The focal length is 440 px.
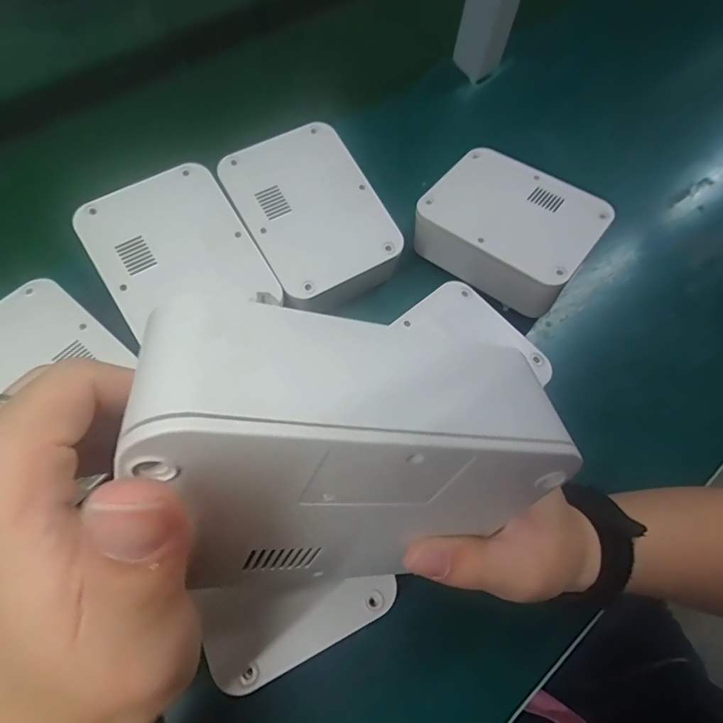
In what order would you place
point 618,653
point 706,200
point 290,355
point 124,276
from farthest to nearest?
point 706,200, point 618,653, point 124,276, point 290,355

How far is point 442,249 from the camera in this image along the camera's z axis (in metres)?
0.353

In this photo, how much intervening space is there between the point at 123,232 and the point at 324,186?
0.471ft

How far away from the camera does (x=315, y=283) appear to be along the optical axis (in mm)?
311

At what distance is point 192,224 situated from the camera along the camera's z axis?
0.307 meters

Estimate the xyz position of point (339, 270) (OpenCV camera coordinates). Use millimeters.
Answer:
(-15, -65, 316)

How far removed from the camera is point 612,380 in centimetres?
36.7

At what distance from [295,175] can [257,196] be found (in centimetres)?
3.3

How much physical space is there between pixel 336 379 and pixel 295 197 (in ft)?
0.814

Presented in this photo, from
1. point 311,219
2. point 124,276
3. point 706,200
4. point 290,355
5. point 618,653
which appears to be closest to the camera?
point 290,355

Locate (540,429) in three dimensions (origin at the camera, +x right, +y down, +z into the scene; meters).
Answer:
(0.052, 0.020, 0.129)

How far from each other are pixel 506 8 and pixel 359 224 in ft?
0.903

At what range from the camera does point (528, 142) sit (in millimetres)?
906

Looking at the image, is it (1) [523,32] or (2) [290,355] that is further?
(1) [523,32]

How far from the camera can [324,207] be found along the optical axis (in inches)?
12.99

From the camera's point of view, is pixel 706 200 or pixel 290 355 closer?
pixel 290 355

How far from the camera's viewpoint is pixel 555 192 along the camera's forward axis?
34.8 centimetres

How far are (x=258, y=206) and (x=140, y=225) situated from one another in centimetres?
8.1

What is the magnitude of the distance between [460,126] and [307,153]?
0.808ft

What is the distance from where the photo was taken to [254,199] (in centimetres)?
32.2

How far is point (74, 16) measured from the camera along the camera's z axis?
575 millimetres

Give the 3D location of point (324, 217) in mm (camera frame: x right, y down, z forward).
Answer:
(-28, -107, 328)

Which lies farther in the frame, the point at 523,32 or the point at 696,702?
the point at 523,32
